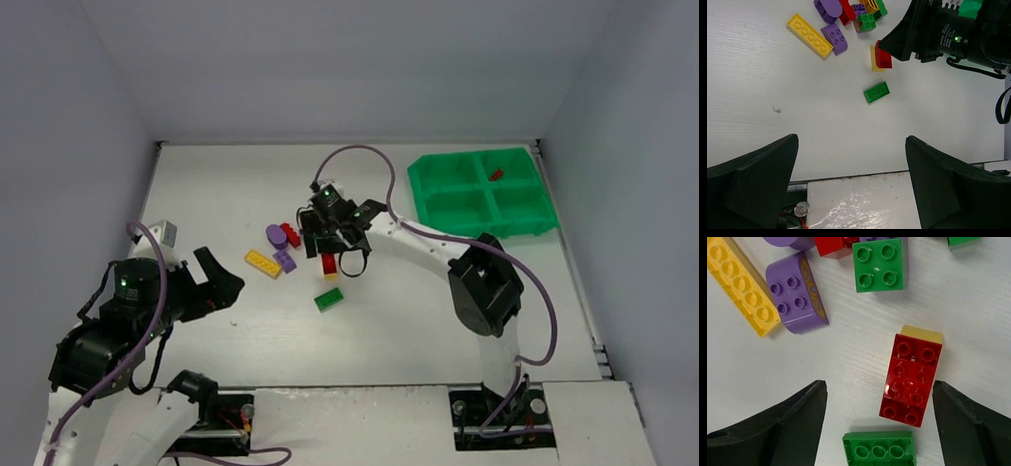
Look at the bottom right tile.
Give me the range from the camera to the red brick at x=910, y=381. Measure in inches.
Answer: 7.1 inches
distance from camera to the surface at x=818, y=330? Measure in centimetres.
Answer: 23.1 centimetres
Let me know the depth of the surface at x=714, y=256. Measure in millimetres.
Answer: 232 millimetres
